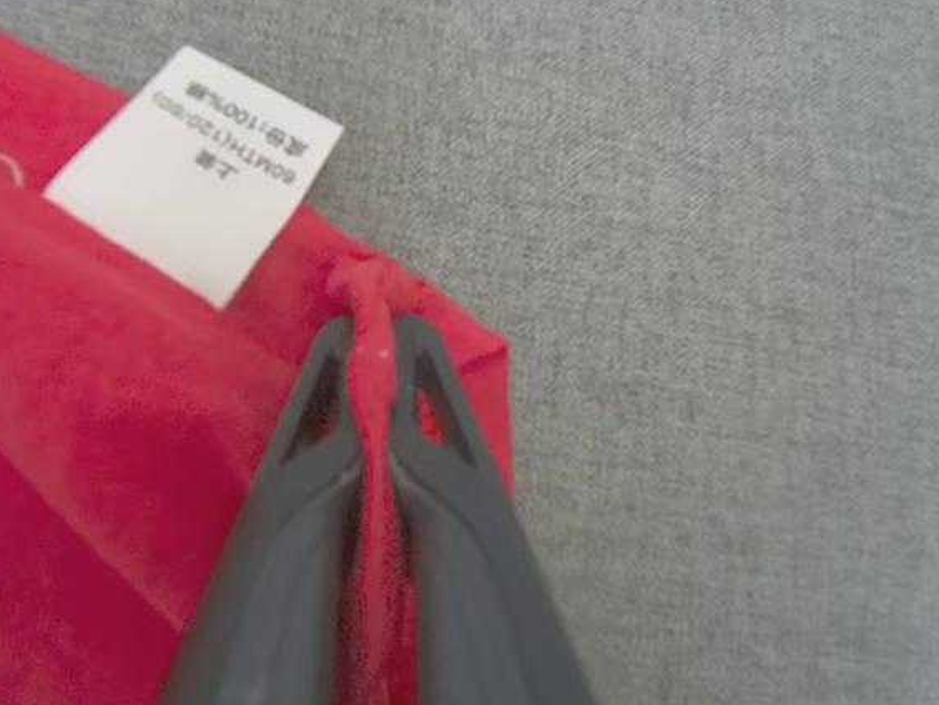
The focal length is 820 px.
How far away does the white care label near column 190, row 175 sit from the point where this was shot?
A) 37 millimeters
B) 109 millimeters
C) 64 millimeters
B)
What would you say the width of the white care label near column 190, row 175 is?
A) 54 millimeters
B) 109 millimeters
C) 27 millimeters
C)
